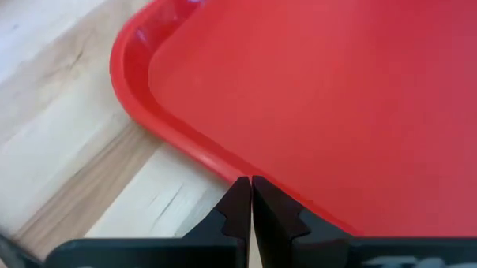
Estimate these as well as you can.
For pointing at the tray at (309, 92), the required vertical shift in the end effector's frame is up.
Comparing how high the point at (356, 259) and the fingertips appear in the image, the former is lower.
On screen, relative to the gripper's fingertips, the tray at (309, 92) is higher.
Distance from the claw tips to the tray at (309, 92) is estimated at 117 millimeters.
